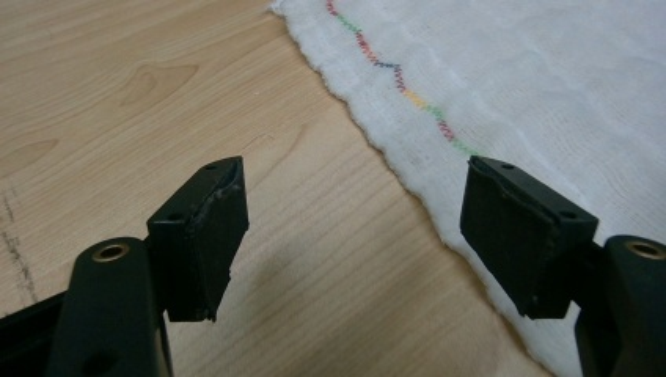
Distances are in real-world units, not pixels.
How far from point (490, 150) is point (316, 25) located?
4.30 inches

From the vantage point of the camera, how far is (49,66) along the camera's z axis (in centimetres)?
16.1

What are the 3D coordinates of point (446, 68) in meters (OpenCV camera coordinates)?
(0.056, -0.059, 0.167)

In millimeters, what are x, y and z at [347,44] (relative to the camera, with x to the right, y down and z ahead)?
(7, -73, 173)

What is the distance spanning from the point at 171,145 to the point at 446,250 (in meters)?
0.115

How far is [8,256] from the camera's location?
115 millimetres

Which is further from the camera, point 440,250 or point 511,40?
point 511,40

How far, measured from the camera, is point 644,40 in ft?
0.598

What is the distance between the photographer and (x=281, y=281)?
11.4 centimetres

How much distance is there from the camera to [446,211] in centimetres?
12.8

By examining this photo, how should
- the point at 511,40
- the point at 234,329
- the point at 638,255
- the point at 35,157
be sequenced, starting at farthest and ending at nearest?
the point at 511,40 → the point at 35,157 → the point at 234,329 → the point at 638,255

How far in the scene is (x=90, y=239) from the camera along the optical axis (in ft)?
0.391

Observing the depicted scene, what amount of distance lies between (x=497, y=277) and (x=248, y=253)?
0.078 metres

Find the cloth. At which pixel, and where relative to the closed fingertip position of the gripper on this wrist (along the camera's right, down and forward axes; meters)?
(550, 95), offset (0.093, -0.046, 0.048)

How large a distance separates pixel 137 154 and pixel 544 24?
21.6 cm

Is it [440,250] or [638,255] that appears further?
[440,250]

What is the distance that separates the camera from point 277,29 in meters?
0.178

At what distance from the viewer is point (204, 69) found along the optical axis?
0.531 feet
